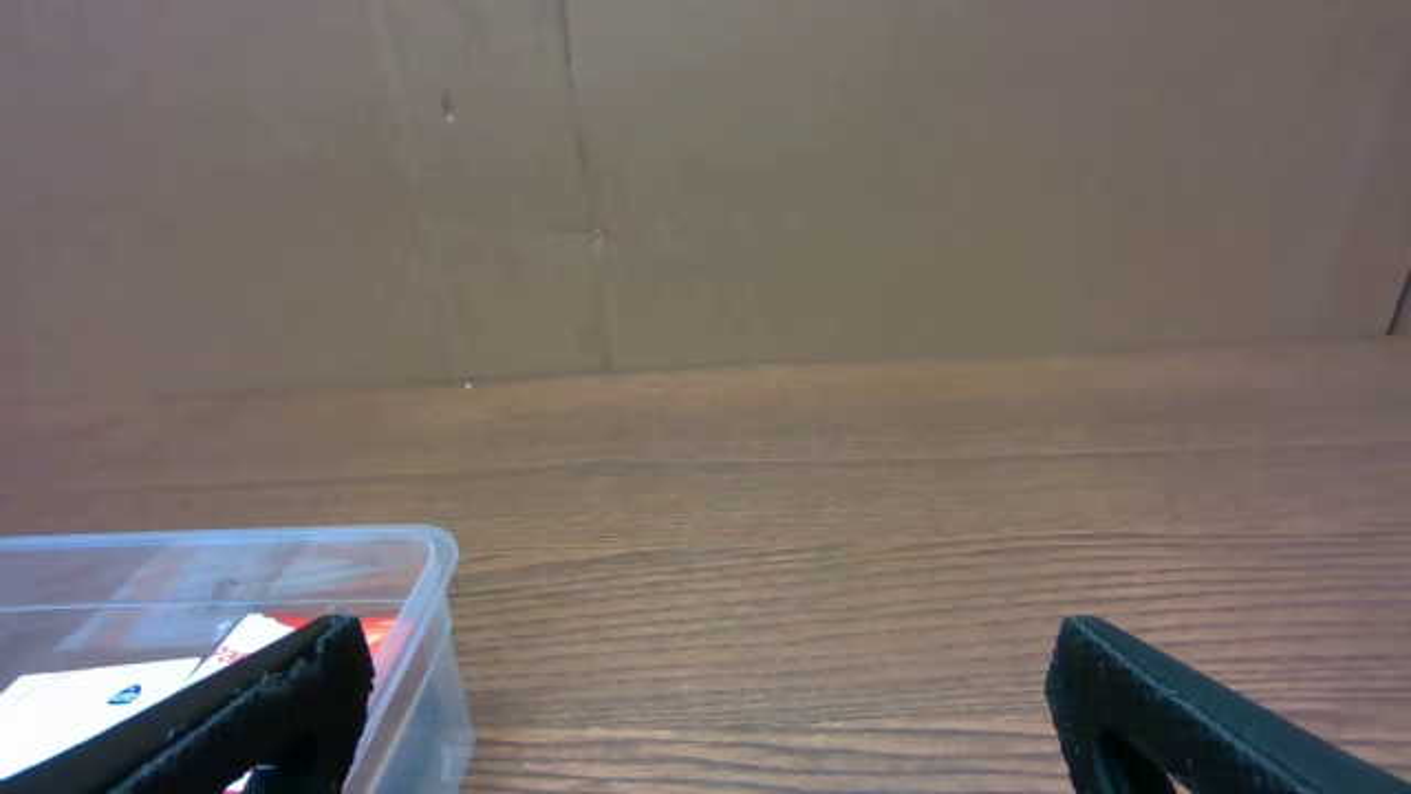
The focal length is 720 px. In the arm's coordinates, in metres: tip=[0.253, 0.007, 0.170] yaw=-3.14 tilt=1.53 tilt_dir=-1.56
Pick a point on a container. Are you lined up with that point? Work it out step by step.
Container: pixel (115, 598)
Going straight down, the gripper lands: below the image
Error right in the image ≈ -0.255 m
Error up in the image ≈ 0.156 m
Image right, in the arm's axes = (cos(yaw), sin(yaw)) = (cos(-3.14), sin(-3.14)) = (-1.000, -0.002)
Image up, in the arm's axes = (-sin(yaw), cos(yaw)) = (0.002, -1.000)
Move = error right · image right + error up · image up = -0.255 · (-1.000, -0.002) + 0.156 · (0.002, -1.000) = (0.255, -0.155) m
Goal = tip + move = (0.253, 0.007) + (0.255, -0.155) = (0.508, -0.148) m
Length of the move = √(0.255² + (-0.155)²) = 0.298 m
Lined up (within 0.02 m)? 0.298 ≥ 0.02, so no
